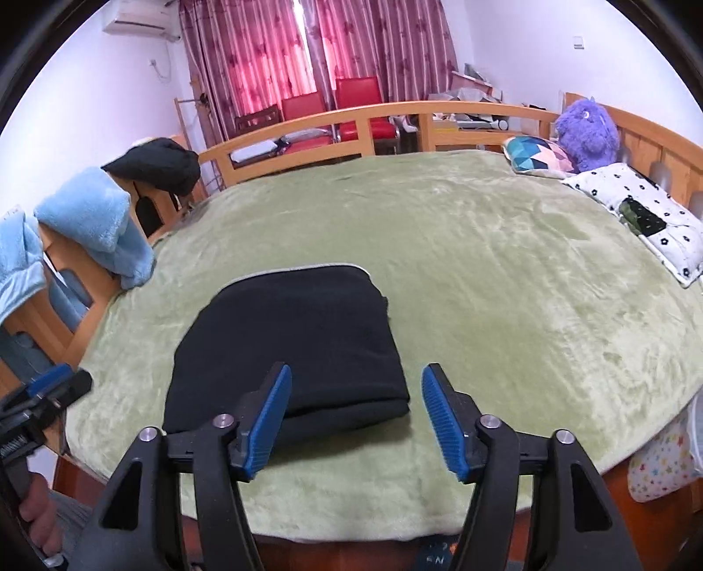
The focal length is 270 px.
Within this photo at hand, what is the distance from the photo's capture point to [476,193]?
0.70 meters

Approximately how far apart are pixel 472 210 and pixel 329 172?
1.957 ft

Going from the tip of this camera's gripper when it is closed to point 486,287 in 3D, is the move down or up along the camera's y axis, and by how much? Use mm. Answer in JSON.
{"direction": "up", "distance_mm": 55}

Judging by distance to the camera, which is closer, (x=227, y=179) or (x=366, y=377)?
(x=366, y=377)

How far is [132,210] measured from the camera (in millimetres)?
695

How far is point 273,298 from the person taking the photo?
1.178 feet

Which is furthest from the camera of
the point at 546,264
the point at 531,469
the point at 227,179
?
the point at 227,179

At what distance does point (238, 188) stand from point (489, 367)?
117.9 centimetres

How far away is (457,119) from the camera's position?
5.085ft

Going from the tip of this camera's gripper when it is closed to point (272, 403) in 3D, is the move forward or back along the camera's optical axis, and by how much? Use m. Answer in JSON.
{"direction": "back", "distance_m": 0.044}

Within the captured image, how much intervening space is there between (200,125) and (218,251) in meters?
2.29

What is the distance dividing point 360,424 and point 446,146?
1188 mm

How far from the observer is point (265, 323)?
1.108 ft

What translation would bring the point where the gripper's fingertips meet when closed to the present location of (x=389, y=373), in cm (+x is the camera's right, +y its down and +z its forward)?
(3.2, 3.9, 13.8)

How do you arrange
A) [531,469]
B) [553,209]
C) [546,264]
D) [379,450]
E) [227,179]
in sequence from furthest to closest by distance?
1. [227,179]
2. [553,209]
3. [546,264]
4. [379,450]
5. [531,469]

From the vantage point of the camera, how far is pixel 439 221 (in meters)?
0.60

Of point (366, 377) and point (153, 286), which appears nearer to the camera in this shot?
point (366, 377)

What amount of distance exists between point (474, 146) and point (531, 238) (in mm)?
783

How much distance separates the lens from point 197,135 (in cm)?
192.6

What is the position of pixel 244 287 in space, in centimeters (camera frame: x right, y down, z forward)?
(-16.9, -1.7, 38.4)

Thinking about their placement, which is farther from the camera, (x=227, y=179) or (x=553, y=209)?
(x=227, y=179)

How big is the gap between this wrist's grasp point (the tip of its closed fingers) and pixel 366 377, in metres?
0.14

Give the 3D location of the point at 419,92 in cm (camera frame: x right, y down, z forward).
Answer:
(55.3, -182.9, 184.0)

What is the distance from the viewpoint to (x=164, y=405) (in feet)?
1.08

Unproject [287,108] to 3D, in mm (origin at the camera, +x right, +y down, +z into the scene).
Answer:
(-577, -1586, 1798)

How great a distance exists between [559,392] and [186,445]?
36.8 centimetres

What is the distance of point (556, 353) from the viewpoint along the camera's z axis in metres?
0.30
